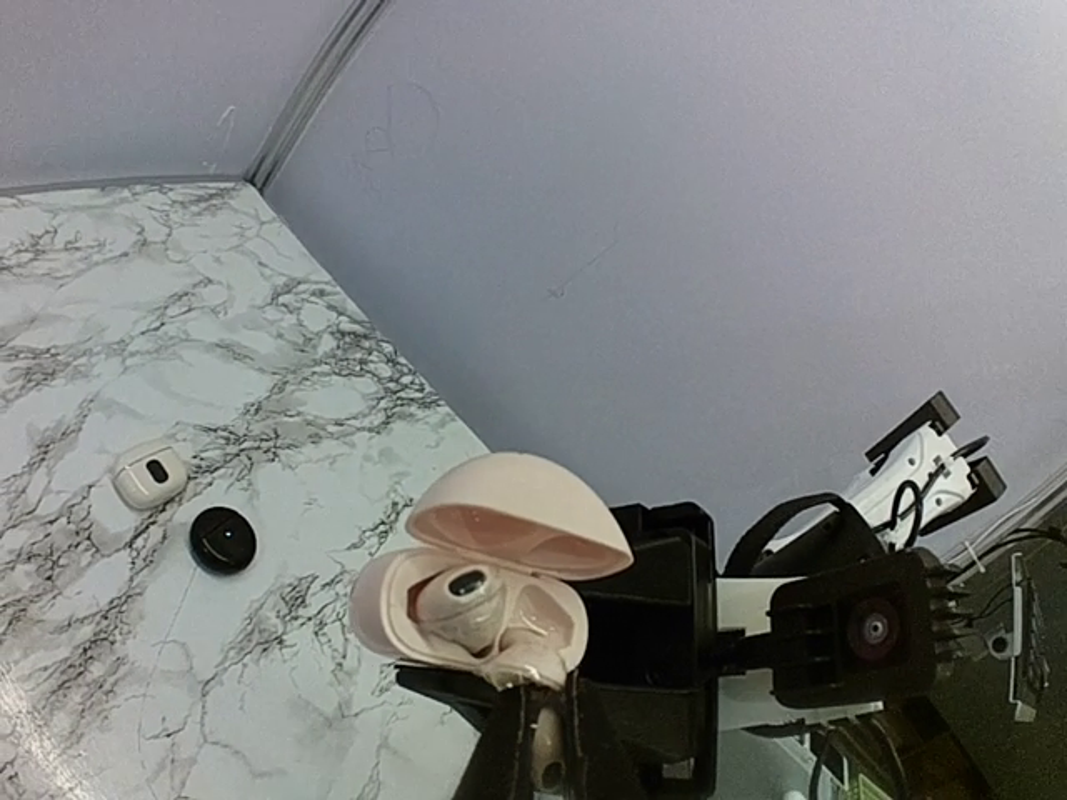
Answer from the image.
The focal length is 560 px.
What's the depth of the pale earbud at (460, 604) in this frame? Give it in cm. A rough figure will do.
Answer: Approx. 9 cm.
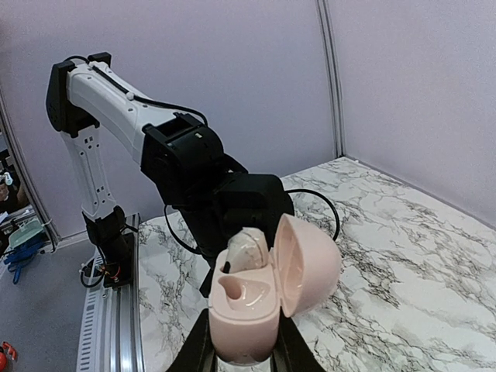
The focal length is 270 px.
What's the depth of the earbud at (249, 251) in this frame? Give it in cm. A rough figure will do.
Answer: Approx. 9 cm.
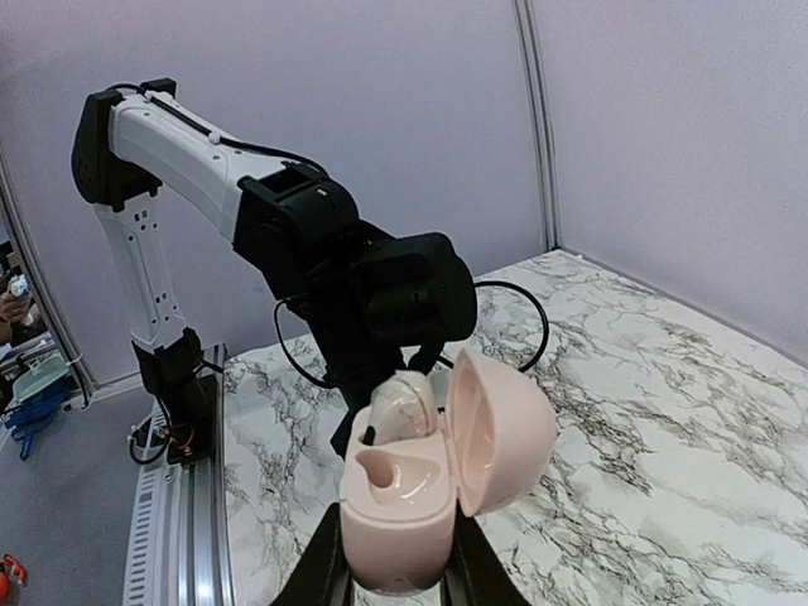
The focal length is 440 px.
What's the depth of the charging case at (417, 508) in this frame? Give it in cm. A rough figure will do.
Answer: Approx. 7 cm.
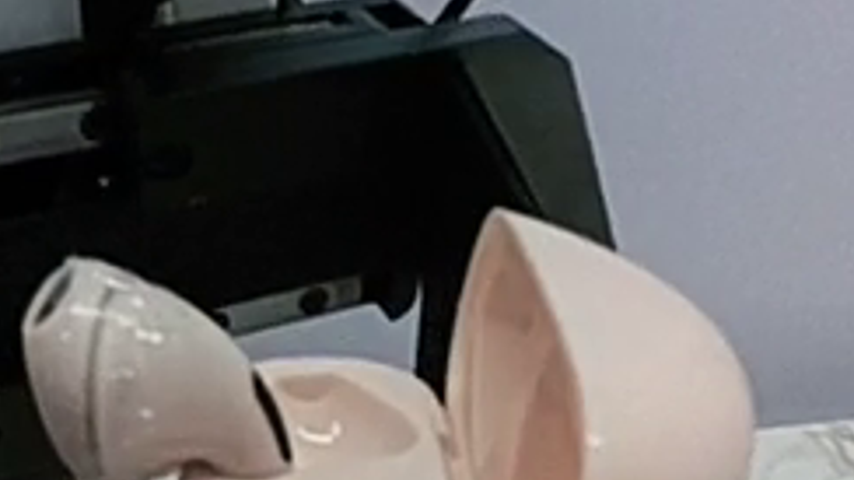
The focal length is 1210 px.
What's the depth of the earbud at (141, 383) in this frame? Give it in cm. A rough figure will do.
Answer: Approx. 8 cm.
